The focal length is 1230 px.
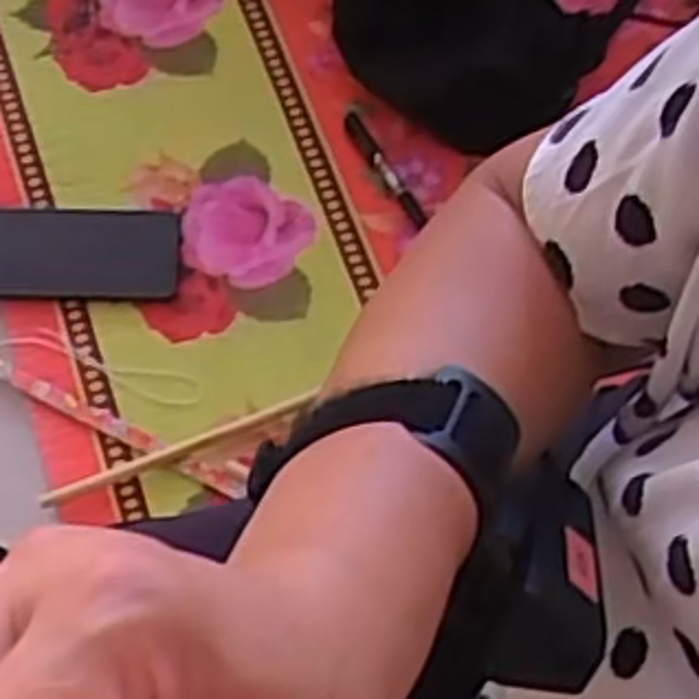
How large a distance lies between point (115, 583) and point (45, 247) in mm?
751

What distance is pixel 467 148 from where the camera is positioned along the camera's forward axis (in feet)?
3.219

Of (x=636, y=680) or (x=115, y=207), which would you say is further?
(x=115, y=207)

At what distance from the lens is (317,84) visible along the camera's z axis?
1.016 meters

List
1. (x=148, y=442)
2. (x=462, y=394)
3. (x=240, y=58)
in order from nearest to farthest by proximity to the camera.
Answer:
(x=462, y=394), (x=148, y=442), (x=240, y=58)

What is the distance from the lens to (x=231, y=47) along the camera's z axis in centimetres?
102.8

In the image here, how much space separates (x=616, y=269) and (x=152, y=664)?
221mm

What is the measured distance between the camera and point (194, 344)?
92.6cm

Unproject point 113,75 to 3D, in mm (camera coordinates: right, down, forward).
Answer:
(-195, -226, 1005)

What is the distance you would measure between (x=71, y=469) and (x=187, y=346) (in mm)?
129

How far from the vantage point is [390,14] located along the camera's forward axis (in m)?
0.998

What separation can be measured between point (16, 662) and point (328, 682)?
6.3cm

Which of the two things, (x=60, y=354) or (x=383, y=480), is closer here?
(x=383, y=480)

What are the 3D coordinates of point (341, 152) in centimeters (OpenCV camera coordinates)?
(-0.7, -16.0, 100.1)

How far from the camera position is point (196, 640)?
0.219 meters

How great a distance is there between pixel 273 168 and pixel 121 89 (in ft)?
0.469

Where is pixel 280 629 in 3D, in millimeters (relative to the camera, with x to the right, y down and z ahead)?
(-13, 54, 238)

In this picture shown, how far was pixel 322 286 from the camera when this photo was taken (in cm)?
96.1

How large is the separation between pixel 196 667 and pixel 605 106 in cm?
24.0

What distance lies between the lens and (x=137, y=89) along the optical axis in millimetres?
1001

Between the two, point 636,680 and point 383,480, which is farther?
point 636,680

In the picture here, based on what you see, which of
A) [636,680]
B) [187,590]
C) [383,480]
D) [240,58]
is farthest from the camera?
[240,58]

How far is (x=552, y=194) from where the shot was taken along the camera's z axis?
0.397 meters
